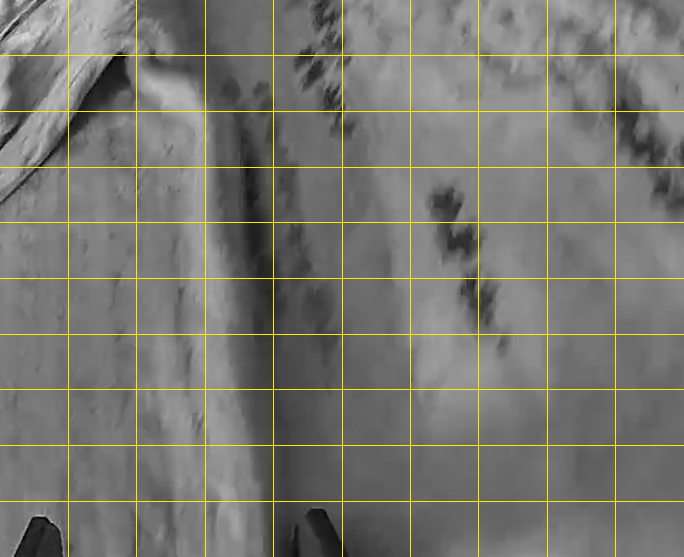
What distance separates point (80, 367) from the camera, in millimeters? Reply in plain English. It's 178 mm away.
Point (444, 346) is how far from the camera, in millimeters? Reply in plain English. Depth: 136 mm.
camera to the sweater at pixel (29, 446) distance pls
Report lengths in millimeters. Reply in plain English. I'd say 176 mm.
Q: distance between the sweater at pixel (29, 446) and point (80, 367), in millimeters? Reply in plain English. Approximately 35 mm.
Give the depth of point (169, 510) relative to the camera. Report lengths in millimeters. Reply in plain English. The camera is 140 mm from point (169, 510).
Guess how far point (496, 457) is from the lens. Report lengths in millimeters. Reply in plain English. I'd say 121 mm.
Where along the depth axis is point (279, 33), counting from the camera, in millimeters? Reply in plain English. Around 208 mm.
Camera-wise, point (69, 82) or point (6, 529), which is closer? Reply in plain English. Looks like point (6, 529).
